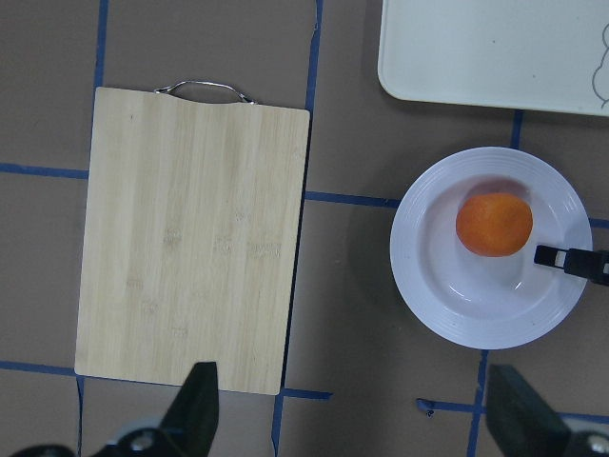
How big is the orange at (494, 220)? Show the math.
True size ≈ 6.8 cm
Opposite edges: (494, 193), (494, 256)
Size in pixels = 256 - 193 = 63 px
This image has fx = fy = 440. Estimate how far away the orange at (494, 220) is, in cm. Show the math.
Distance from the camera = focal length * true size / size in pixels = 440 * 6.8 / 63 = 47.5 cm
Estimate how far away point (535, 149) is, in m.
0.516
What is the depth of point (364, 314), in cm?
53.1
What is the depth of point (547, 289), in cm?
50.7
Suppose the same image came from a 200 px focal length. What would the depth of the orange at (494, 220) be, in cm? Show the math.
Distance from the camera = focal length * true size / size in pixels = 200 * 6.8 / 63 = 21.6 cm
